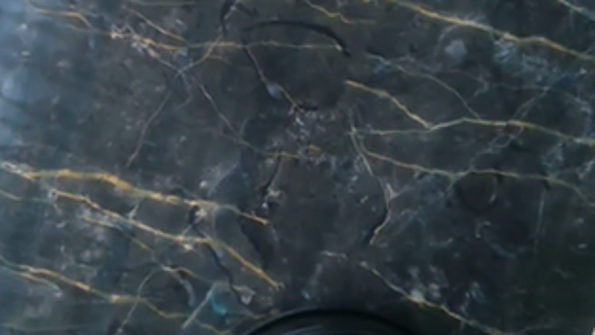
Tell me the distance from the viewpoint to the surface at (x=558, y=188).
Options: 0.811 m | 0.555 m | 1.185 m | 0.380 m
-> 0.380 m
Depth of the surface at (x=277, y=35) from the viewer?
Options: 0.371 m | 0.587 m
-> 0.371 m
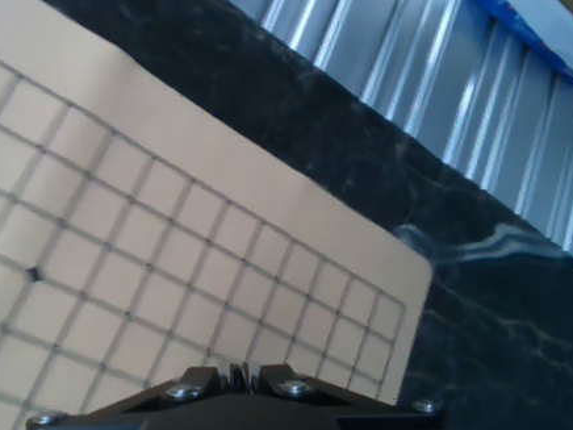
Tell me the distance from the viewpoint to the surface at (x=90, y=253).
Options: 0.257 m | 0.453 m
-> 0.257 m
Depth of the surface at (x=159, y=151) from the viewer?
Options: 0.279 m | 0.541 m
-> 0.279 m
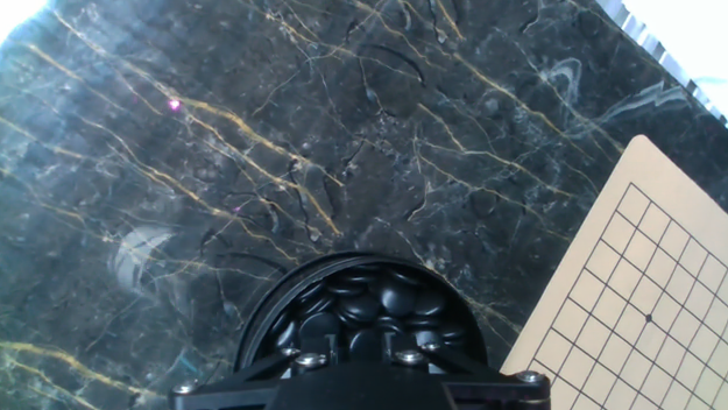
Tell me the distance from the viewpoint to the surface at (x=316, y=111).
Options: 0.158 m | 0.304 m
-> 0.304 m
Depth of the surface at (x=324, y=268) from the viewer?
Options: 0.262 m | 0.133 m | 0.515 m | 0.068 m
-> 0.262 m
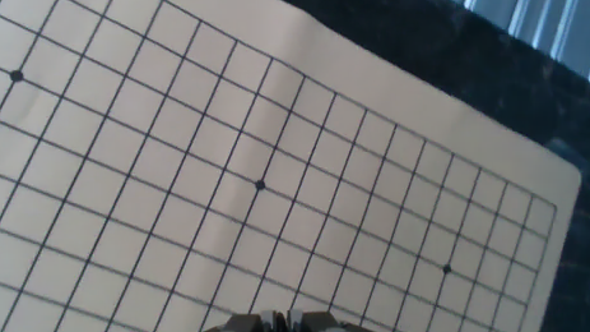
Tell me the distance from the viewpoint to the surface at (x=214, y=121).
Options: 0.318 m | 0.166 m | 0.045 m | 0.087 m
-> 0.318 m
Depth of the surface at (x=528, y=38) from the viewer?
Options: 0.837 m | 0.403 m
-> 0.403 m
